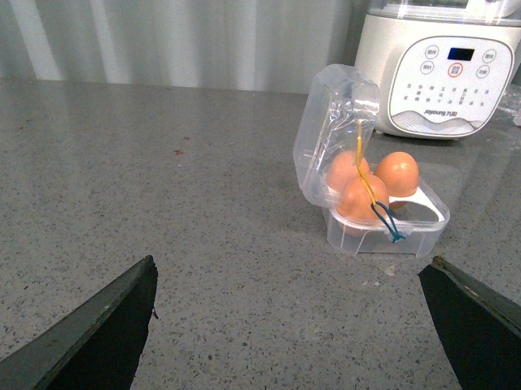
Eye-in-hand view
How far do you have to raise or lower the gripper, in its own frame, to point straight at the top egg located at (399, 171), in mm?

You'd move 54 mm down.

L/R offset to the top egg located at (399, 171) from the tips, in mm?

Just about 117 mm right.

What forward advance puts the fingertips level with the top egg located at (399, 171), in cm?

The top egg located at (399, 171): 18.9 cm.

